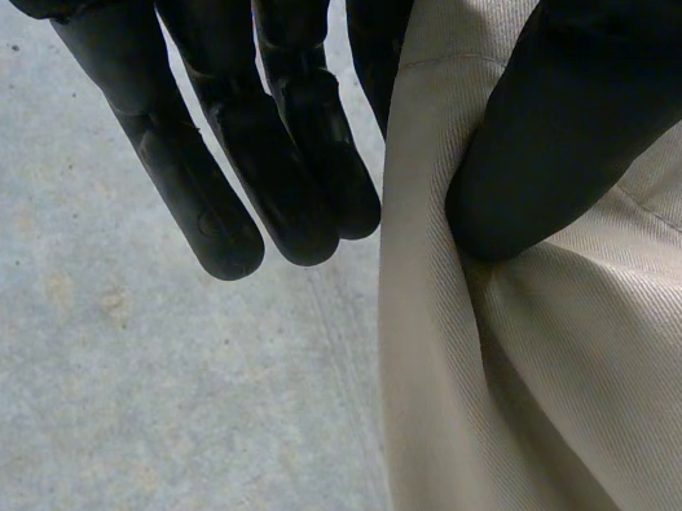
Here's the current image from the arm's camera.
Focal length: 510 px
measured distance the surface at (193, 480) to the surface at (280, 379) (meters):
0.156
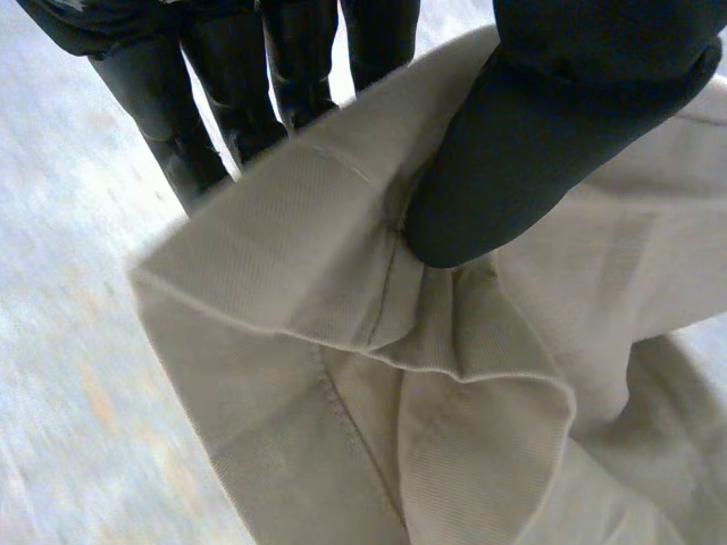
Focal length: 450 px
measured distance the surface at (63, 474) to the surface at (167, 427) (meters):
0.132
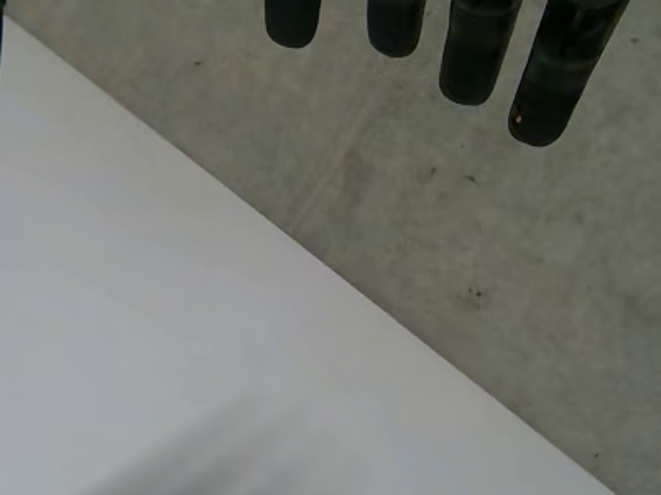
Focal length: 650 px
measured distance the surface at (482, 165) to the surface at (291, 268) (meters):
0.217
